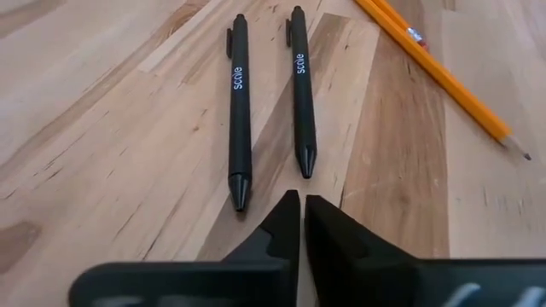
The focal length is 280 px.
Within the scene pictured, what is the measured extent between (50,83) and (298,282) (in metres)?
0.166

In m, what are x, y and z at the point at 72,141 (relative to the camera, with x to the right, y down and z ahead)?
(-0.096, -0.007, 0.129)

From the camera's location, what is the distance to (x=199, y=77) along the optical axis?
159 millimetres

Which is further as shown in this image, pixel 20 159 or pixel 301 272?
pixel 20 159

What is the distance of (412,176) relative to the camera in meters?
0.124

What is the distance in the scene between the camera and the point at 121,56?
168 millimetres

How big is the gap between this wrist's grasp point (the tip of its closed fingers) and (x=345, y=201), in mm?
19

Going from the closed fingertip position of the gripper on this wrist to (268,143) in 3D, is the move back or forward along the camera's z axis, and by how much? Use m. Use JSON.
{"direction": "forward", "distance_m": 0.023}

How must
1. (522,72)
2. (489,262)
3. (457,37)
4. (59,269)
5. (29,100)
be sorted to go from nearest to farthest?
1. (489,262)
2. (59,269)
3. (29,100)
4. (522,72)
5. (457,37)

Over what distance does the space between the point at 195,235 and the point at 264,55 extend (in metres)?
0.118

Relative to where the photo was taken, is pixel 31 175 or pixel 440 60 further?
pixel 440 60

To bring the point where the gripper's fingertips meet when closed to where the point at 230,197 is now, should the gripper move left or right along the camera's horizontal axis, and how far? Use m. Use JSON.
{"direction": "left", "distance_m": 0.030}

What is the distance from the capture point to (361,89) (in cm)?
15.9

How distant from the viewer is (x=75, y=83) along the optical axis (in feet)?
0.499

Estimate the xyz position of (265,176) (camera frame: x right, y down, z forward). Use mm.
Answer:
(-5, 9, 121)

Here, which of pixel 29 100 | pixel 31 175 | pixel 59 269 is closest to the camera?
pixel 59 269

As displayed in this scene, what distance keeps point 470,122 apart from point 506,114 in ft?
0.080

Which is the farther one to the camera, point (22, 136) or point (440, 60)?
point (440, 60)

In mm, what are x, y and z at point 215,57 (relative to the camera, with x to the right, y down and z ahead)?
(-39, -61, 171)

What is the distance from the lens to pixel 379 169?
0.414 feet

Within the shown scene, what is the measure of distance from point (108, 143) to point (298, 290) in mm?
106

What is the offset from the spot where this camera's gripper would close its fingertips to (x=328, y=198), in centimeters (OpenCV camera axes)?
(1.0, -0.1, 0.7)

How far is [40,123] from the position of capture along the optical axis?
0.440 feet

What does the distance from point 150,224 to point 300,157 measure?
0.066 m

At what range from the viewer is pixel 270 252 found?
0.061 metres

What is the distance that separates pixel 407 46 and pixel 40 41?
9.23 inches

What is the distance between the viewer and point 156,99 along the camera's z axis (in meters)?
0.147
